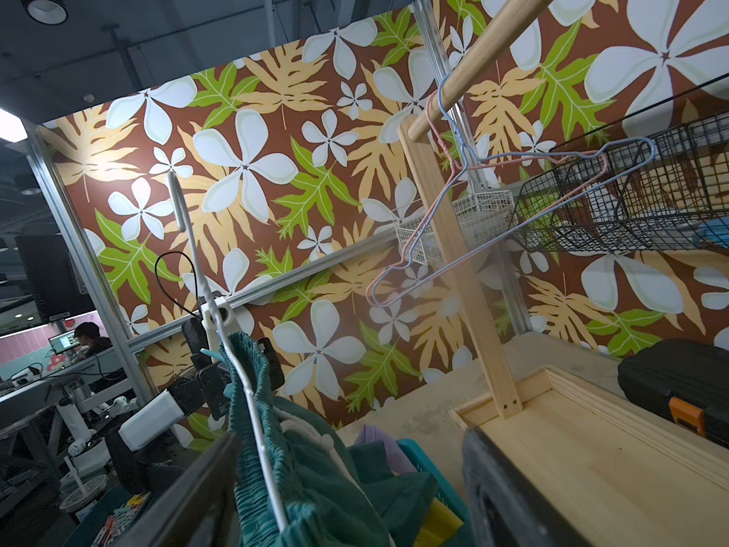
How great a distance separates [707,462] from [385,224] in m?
0.691

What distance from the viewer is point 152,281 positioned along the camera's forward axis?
2.424ft

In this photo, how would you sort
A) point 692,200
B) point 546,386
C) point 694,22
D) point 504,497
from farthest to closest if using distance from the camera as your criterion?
point 546,386 → point 692,200 → point 694,22 → point 504,497

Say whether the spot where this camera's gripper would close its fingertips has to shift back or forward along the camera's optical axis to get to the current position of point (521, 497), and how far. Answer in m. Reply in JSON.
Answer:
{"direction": "back", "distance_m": 0.026}

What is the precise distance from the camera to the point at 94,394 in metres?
0.801

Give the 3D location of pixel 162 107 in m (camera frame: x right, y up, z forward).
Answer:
(-0.494, 0.377, 0.723)

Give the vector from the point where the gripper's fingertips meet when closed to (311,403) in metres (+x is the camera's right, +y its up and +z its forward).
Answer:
(-0.147, -0.292, 0.766)

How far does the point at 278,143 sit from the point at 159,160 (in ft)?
0.958

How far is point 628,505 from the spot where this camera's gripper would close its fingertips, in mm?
519

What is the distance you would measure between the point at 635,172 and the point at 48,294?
4.205 feet

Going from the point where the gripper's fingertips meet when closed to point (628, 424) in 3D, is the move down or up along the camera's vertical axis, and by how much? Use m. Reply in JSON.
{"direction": "down", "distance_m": 0.169}

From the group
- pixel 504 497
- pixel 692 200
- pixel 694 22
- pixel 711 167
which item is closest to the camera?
pixel 504 497

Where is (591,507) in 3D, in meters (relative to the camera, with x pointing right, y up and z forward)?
(0.302, -0.291, 0.426)

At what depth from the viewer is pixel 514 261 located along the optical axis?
0.926 meters

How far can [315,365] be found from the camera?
0.856 meters

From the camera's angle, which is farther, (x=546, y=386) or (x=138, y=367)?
(x=138, y=367)

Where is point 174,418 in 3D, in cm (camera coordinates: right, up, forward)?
(-32.5, -23.0, 50.6)

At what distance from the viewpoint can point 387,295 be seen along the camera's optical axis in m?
0.893

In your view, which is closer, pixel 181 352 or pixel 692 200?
pixel 692 200

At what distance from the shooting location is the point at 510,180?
0.818 m

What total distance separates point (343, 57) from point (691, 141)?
73.3 centimetres

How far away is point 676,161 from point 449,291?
541mm

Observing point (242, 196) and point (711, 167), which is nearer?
point (711, 167)

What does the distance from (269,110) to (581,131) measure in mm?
696

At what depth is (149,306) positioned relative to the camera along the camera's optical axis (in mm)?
740

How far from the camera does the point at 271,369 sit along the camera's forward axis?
1.385ft

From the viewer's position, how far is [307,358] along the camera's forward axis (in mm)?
849
